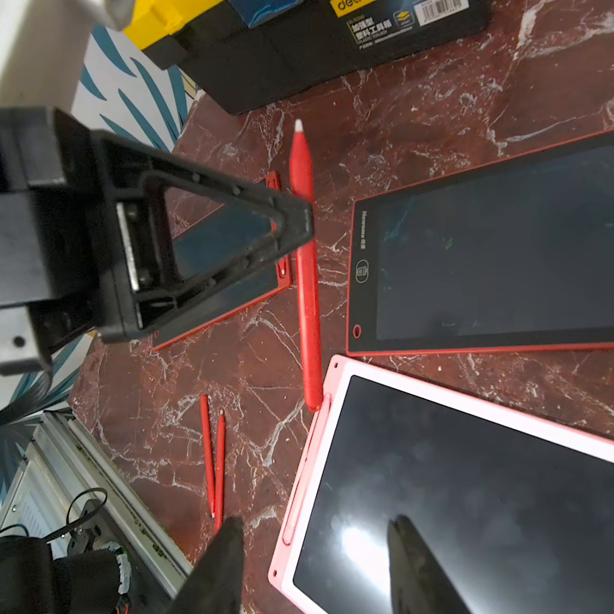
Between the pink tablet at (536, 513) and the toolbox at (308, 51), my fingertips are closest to the pink tablet.
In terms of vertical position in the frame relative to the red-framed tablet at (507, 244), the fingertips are further down.
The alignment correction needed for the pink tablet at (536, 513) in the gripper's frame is 13.7 centimeters to the right and 11.2 centimeters down.
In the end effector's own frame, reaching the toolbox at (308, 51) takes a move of 0.7 centimeters to the left, 15.2 centimeters up and 39.4 centimeters forward.
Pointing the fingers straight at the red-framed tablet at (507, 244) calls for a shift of 14.3 centimeters to the right and 1.4 centimeters up.
